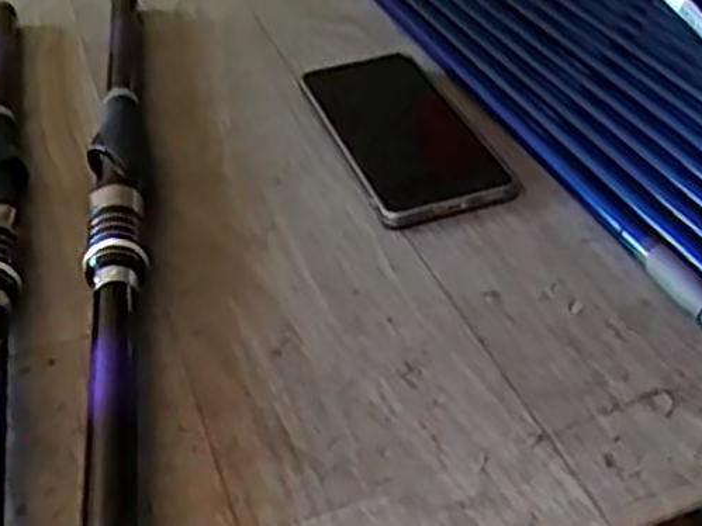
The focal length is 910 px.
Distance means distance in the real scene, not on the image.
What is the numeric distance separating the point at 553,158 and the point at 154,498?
27.9cm

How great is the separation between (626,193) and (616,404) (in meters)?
0.136

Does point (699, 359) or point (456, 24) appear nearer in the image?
point (699, 359)

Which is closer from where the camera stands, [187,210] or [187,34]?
[187,210]

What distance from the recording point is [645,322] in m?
0.407

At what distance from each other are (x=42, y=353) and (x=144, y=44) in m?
0.302

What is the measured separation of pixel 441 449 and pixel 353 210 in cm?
16.4

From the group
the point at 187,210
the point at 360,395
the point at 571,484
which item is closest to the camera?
the point at 571,484

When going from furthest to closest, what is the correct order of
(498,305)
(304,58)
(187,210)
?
(304,58) → (187,210) → (498,305)

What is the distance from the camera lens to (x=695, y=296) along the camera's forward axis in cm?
40.5

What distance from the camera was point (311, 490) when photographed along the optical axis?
1.132 feet

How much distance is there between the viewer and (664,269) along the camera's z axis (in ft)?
1.381

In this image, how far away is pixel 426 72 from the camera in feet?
1.917

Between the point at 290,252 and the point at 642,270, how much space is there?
0.554ft

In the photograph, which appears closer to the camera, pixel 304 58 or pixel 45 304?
pixel 45 304

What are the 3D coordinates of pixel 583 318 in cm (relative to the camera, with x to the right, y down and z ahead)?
(10.4, 2.5, 41.0)

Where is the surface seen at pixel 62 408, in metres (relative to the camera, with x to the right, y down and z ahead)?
(-0.122, 0.061, 0.387)

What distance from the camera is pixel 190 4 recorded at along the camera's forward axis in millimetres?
703

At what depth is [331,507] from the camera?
0.339 meters

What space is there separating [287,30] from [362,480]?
0.408 meters

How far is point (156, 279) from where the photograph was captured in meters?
0.445

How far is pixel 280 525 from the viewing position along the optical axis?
1.094 ft

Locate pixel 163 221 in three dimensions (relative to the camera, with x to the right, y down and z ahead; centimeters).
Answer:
(-9.8, -2.2, 48.1)
